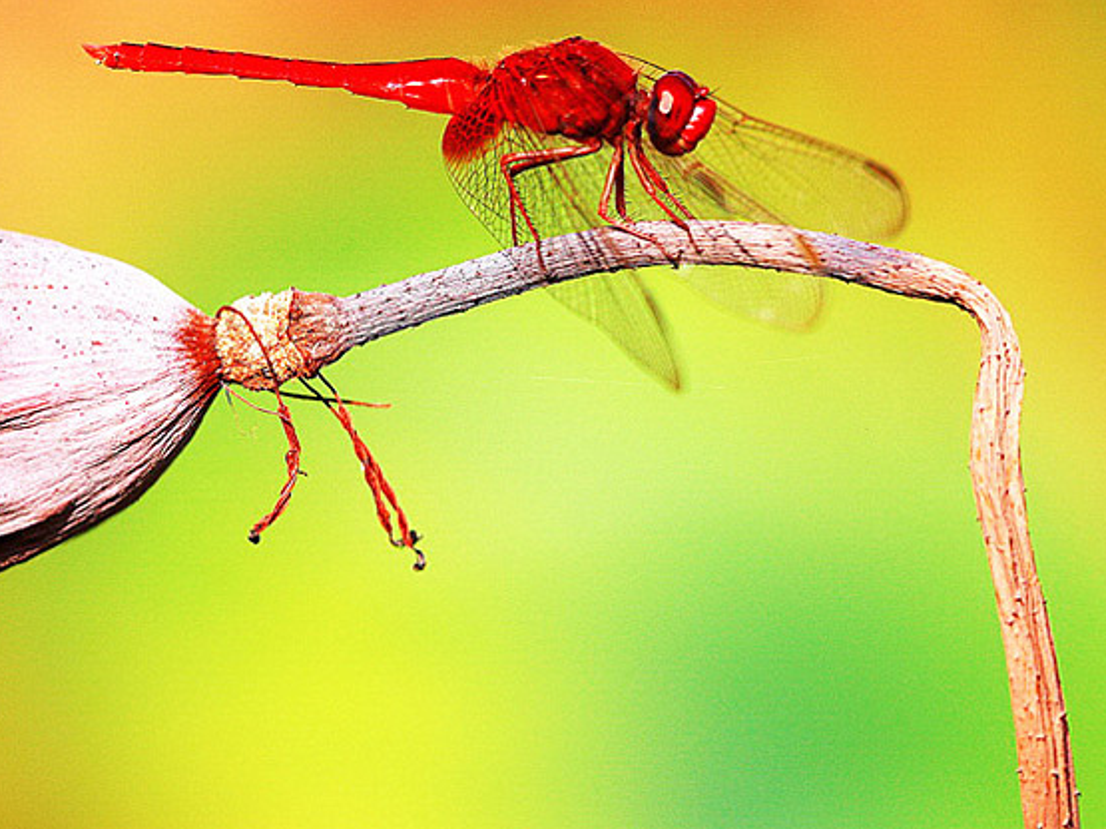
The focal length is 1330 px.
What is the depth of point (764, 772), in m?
0.100
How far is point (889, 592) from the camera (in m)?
0.101
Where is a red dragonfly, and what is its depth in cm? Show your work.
Location: (604, 166)
Opposite edges: (84, 48), (893, 232)
Span in the image = sqrt((893 - 84)^2 + (232 - 48)^2) = 830 px
Actual span: about 5.8 cm
Distance from the camera = focal length * actual span / span in the image = 1330 * 5.8 / 830 = 9.3 cm
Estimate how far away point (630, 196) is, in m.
0.093
